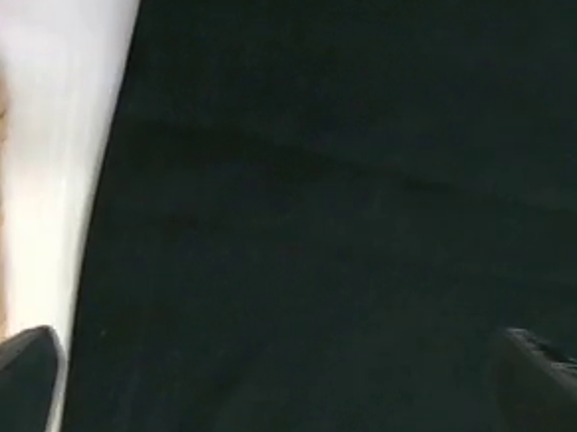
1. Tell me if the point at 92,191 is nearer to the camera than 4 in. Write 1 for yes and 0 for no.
0
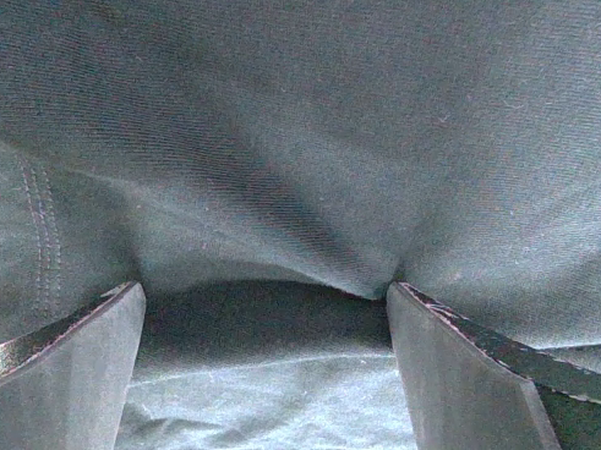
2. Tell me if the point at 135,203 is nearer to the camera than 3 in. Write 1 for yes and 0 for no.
0
